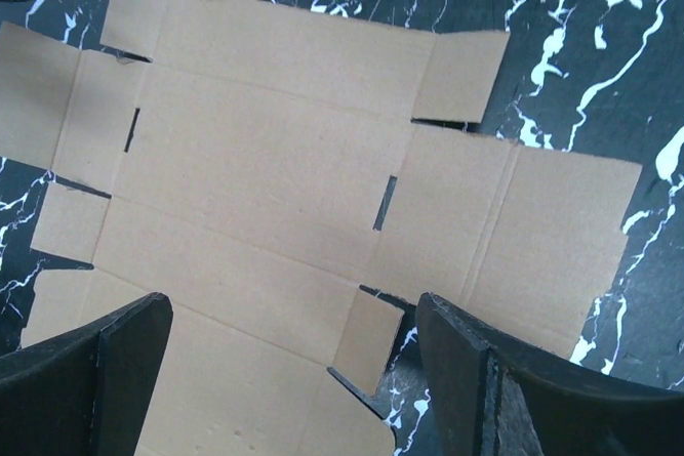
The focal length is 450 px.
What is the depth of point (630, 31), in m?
0.21
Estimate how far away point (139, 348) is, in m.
0.12
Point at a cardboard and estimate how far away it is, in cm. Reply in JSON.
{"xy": [244, 138], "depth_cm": 26.6}
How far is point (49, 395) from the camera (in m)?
0.08
